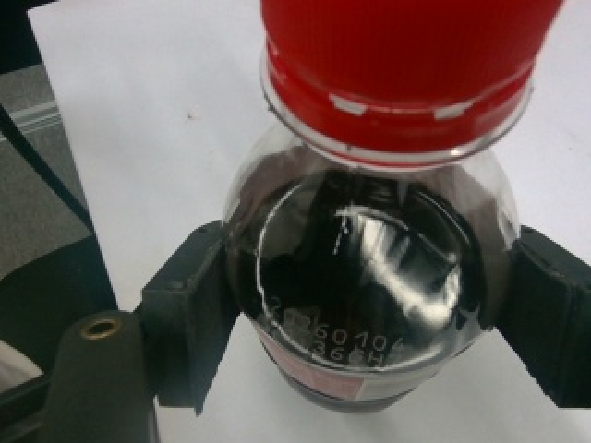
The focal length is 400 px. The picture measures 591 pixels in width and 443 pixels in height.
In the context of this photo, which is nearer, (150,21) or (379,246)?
(379,246)

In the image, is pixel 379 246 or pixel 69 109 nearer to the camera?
pixel 379 246

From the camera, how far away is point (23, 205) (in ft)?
3.070

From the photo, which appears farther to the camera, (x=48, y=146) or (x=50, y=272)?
(x=48, y=146)

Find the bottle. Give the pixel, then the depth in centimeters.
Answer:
[368, 268], 7.2 centimeters

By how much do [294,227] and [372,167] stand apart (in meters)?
0.021

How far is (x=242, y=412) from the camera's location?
19.2cm

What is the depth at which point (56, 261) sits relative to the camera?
31.6cm

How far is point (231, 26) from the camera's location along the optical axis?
0.350 m

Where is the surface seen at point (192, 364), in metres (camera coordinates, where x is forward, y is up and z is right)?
(0.074, -0.026, -0.018)

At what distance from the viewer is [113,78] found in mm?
322

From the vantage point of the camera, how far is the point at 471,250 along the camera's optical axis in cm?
7.4

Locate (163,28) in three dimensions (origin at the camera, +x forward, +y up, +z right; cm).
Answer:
(35.3, 16.6, -11.3)

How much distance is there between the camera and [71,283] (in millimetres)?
303

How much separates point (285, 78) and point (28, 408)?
67mm

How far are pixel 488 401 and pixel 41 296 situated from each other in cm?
29.9

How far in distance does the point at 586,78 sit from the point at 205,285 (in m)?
0.345

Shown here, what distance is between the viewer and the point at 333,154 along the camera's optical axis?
6.0 cm
